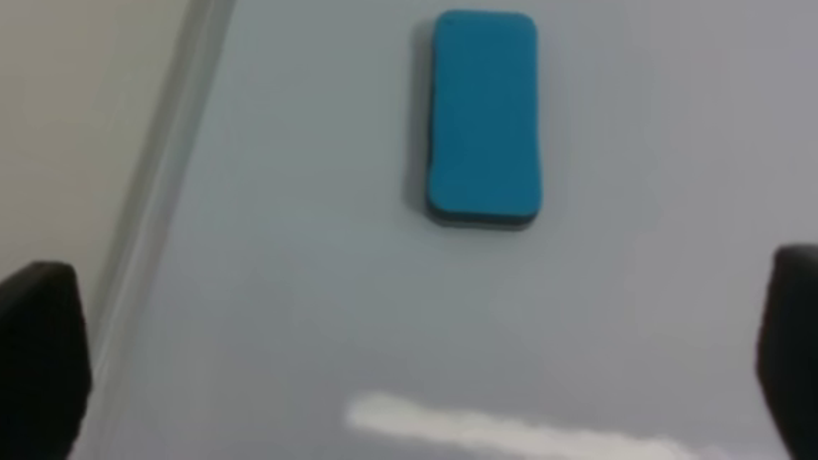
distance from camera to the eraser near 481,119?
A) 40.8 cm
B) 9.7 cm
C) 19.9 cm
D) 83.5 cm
A
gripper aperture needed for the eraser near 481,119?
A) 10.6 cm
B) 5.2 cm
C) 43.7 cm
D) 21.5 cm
B
